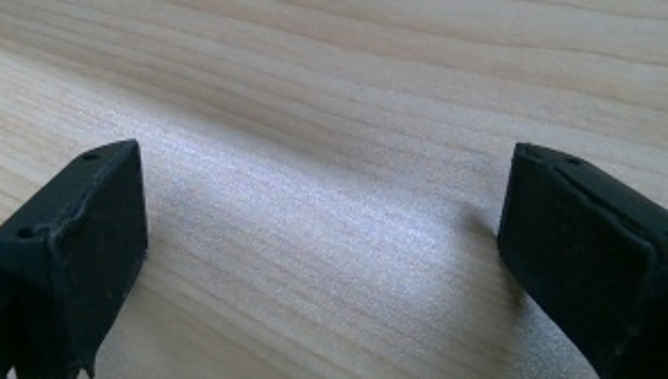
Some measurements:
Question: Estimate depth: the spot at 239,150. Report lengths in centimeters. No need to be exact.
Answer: Maybe 11cm.

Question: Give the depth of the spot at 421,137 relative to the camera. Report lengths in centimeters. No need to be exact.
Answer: I'd estimate 12cm.

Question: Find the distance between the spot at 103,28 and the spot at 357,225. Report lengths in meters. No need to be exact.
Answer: About 0.08m, straight-line.

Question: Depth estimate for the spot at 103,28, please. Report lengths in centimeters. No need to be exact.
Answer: 12cm or so.

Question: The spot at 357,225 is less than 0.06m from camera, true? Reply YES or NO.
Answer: NO

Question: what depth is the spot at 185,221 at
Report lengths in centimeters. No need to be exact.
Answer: Roughly 10cm from the viewpoint.

